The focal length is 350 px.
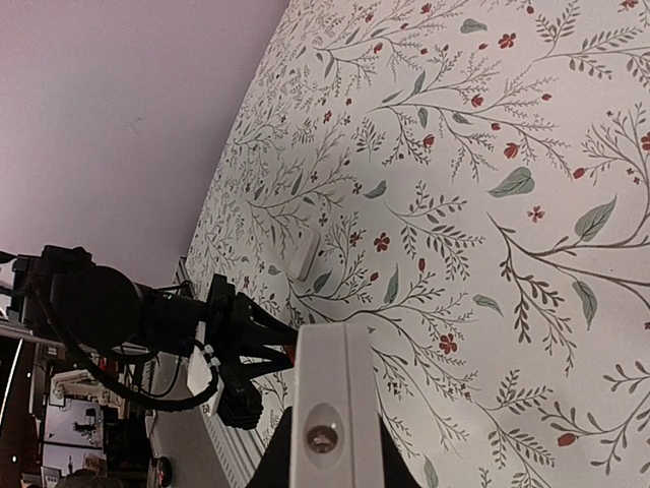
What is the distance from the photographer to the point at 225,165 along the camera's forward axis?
68.9 cm

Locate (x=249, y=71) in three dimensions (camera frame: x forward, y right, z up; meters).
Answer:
(0.741, -0.184, 0.406)

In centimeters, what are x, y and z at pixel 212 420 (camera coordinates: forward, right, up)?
(48.5, -18.2, -28.3)

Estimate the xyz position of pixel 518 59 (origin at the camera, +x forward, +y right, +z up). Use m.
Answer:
(0.209, 0.144, 0.138)

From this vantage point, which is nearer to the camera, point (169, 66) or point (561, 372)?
point (561, 372)

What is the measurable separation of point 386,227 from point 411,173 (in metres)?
0.050

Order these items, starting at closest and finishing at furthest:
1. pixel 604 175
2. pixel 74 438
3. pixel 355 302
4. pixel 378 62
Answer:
pixel 604 175 < pixel 355 302 < pixel 378 62 < pixel 74 438

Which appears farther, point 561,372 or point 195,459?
point 195,459

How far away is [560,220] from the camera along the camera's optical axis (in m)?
0.172

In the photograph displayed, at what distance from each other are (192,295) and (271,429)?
0.412 metres

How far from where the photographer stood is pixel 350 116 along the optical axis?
14.37 inches

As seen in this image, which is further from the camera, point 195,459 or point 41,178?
point 41,178

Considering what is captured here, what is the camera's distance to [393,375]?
0.807 feet

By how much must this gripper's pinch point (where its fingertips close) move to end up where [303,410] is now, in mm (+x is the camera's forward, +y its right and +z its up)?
(-40, -5, 25)

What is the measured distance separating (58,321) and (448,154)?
1.013ft

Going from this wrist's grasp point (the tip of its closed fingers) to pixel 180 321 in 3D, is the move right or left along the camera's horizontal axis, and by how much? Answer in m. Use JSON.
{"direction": "left", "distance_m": 0.129}

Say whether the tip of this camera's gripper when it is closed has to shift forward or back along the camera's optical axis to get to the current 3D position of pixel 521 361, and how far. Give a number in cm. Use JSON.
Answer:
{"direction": "forward", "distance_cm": 8.0}

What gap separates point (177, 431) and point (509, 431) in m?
0.702

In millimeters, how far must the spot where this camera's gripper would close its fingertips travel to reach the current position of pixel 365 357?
45

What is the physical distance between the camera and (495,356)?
18.8 centimetres

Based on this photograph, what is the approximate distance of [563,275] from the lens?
0.165m

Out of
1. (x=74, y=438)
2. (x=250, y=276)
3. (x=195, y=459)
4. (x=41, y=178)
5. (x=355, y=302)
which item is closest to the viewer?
(x=355, y=302)

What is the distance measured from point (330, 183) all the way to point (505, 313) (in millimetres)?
233

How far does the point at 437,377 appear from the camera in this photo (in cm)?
21.7

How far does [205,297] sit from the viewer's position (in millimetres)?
615

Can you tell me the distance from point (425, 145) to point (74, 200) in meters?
0.753

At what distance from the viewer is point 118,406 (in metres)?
1.207
